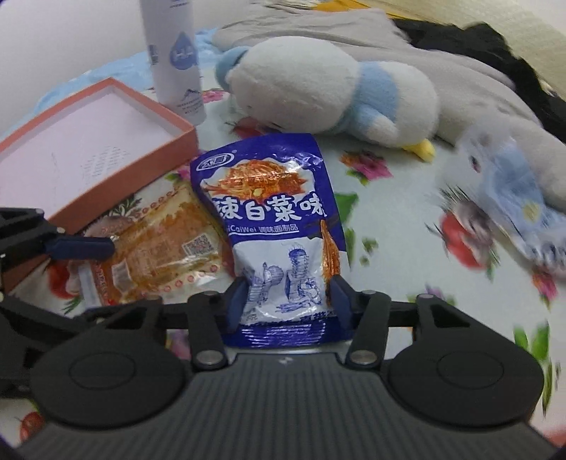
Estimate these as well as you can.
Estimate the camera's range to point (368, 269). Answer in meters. 0.197 m
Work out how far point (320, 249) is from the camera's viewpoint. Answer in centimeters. 14.8 cm
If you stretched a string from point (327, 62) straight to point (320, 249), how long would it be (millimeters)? 188 mm
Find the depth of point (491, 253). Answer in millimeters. 210 mm
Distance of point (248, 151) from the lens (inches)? 7.3 in
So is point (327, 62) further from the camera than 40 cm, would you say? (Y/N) N
